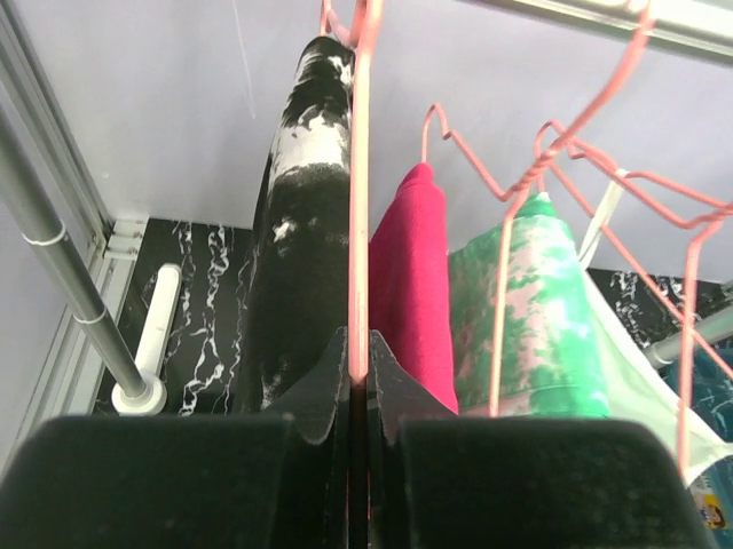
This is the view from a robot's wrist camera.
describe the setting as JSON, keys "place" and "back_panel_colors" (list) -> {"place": "wardrobe or clothes rack area", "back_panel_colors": ["light grey", "black with white marbling"]}
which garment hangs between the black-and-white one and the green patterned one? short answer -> the bright pink/magenta one
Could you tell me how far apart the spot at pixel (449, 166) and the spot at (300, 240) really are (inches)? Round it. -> roughly 18 inches
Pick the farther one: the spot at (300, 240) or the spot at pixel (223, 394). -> the spot at pixel (223, 394)
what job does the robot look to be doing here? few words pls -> handling clothes on hangers
